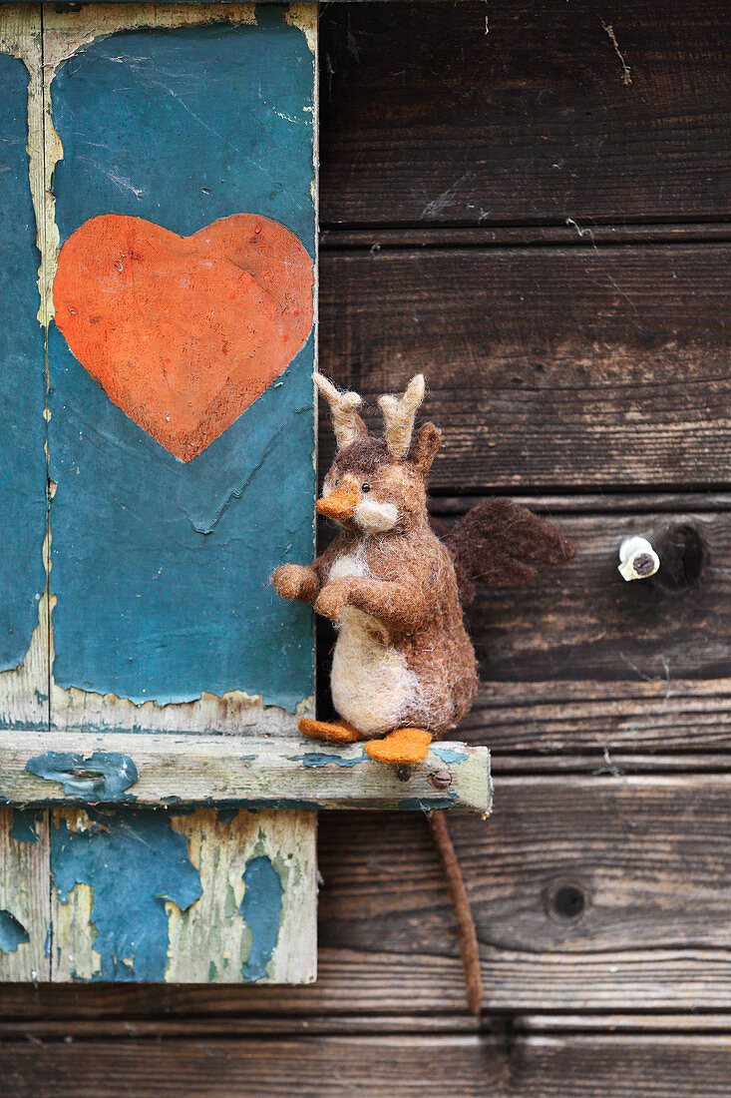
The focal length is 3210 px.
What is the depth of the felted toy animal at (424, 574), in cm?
145.0
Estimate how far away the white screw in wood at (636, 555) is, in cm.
150.7
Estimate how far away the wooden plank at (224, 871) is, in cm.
148.9
